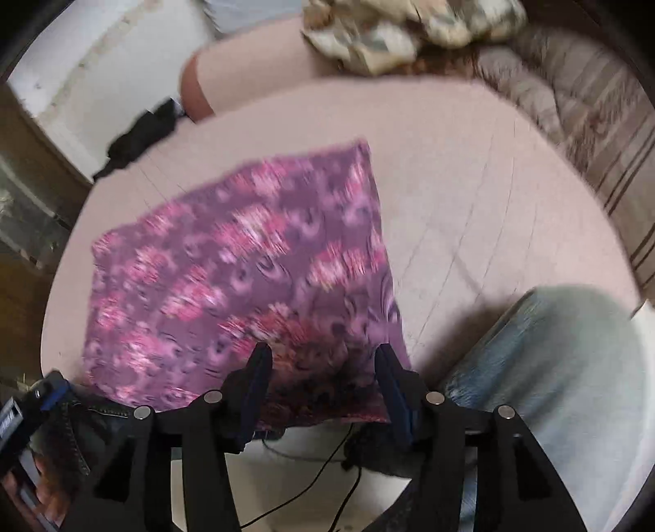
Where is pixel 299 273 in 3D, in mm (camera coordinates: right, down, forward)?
(-21, -6, 204)

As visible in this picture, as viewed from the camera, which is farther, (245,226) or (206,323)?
(245,226)

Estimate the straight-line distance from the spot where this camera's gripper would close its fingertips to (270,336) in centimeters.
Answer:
7.2

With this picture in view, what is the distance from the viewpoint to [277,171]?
0.874 feet

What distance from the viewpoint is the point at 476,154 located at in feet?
0.811

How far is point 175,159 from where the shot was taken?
17.35 inches

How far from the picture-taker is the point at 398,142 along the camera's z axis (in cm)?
28.5

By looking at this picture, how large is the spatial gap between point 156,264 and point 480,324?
32.6 cm

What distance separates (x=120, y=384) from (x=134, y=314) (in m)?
0.087

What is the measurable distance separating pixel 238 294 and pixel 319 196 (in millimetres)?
119

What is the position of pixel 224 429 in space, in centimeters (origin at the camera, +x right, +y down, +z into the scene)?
(-3.1, 4.6, 6.4)

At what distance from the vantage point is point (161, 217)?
275 millimetres

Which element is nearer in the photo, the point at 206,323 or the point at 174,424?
the point at 174,424

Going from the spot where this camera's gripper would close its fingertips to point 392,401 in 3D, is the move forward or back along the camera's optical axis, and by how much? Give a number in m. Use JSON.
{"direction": "back", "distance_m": 0.046}

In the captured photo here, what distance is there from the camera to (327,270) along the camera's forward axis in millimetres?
196

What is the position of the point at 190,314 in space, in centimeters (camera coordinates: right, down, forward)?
(-12.8, 3.2, 21.4)

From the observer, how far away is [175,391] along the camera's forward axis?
18.1cm

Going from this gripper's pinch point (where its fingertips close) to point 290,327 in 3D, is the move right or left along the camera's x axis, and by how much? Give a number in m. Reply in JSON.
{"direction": "left", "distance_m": 0.027}

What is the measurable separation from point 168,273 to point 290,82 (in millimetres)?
557

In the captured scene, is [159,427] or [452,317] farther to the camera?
[452,317]

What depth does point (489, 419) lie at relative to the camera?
0.064 m

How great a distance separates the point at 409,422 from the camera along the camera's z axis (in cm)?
6.7

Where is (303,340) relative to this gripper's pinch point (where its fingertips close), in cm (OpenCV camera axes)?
(-1.7, 0.6, 4.8)

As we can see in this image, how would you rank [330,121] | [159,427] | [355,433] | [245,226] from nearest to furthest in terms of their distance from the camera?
[159,427] → [355,433] → [245,226] → [330,121]

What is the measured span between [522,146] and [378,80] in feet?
1.068

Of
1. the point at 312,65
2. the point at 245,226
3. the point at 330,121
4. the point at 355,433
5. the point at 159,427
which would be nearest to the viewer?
the point at 159,427

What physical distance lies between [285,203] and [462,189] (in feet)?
0.615
